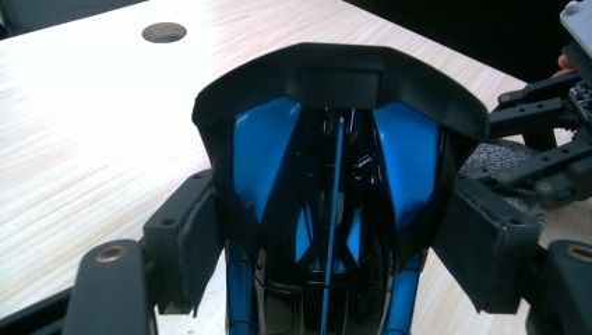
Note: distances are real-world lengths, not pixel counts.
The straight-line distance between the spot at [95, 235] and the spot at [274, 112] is 7 inches.
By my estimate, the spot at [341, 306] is 3 inches from the camera.
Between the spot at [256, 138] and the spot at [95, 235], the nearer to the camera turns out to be the spot at [256, 138].
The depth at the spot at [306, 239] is 3 inches.
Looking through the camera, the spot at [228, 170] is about 3 inches away.
